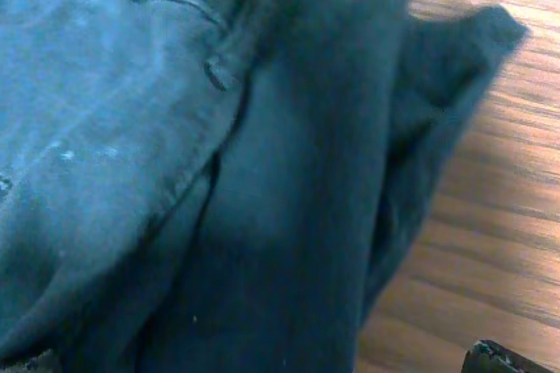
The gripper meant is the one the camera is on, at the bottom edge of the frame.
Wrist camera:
- lateral and vertical fingertip move to the navy cloth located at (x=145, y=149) (inches; use signs: + is right and down): -1.5, -1.1
- tool tip to the navy cloth along axis (inches): 2.7
